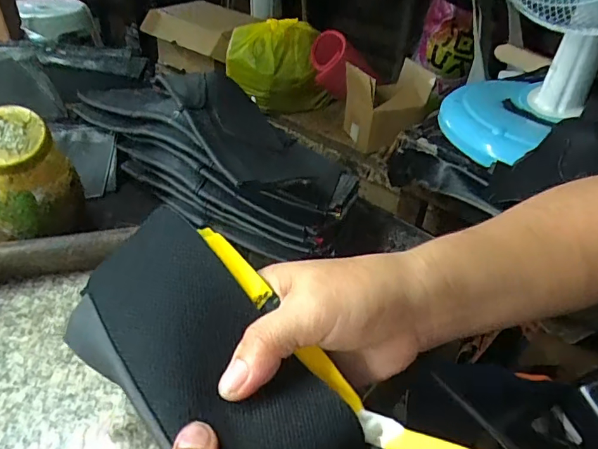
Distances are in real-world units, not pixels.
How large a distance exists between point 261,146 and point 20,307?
0.212 metres

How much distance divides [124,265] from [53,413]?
0.317 ft

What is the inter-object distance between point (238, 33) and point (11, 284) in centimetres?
94.1

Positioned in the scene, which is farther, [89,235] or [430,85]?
[430,85]

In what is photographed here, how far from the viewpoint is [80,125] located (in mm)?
474

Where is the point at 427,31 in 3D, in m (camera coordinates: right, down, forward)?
(0.494, -0.740, 1.777)

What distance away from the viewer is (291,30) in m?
1.113

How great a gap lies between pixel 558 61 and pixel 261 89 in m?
0.650

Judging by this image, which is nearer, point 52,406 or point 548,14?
point 52,406

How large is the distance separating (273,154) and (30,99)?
0.917ft

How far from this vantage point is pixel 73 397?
0.267 m

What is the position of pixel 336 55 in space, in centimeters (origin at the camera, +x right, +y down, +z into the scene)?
(9.0, -40.9, 112.4)

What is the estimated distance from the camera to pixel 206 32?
127.7cm

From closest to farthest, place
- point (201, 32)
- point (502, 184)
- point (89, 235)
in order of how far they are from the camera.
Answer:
1. point (89, 235)
2. point (502, 184)
3. point (201, 32)

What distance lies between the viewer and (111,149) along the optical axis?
46.1 centimetres

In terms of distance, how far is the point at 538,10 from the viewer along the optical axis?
0.602 metres

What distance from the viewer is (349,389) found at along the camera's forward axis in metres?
0.221

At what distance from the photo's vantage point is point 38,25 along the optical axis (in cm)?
152.8

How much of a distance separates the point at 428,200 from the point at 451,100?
17.8 cm

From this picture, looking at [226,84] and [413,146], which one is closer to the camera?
[226,84]

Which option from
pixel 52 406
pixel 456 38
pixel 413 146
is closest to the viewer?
pixel 52 406

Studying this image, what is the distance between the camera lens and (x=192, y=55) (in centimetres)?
133.9

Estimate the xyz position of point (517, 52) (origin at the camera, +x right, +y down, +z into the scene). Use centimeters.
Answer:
(44.0, -34.5, 93.4)
